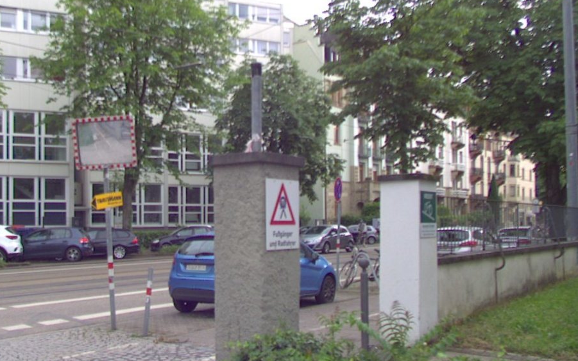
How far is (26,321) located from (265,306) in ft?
13.1

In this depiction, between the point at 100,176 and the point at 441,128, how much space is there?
1096 inches

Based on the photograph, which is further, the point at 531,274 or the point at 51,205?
the point at 51,205

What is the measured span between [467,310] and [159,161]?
8456 millimetres

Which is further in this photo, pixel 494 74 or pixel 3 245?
pixel 494 74

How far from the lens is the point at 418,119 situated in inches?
745

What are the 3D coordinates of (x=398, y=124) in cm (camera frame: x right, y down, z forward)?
(282, -145, 1793)

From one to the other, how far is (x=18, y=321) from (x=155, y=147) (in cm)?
718

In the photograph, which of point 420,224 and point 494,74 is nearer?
point 420,224

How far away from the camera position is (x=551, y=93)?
95.7ft

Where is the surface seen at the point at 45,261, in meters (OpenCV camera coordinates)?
(-10.05, 3.24, 25.15)

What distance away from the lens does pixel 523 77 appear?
28.0 metres

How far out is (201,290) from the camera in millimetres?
10199

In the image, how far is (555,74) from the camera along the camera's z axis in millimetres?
27863

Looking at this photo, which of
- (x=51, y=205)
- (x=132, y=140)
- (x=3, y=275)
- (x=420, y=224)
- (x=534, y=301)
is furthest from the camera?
(x=51, y=205)

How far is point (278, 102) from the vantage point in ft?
133

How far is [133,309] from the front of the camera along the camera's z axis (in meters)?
11.6

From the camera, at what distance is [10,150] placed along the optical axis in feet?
113

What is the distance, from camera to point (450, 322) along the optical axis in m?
7.94

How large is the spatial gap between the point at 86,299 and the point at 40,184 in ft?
94.7

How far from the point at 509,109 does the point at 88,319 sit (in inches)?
1089

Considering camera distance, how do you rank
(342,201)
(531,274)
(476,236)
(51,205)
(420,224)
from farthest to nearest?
(342,201)
(51,205)
(531,274)
(476,236)
(420,224)

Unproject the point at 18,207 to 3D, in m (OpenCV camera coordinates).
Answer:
(-15.34, 1.45, 34.48)
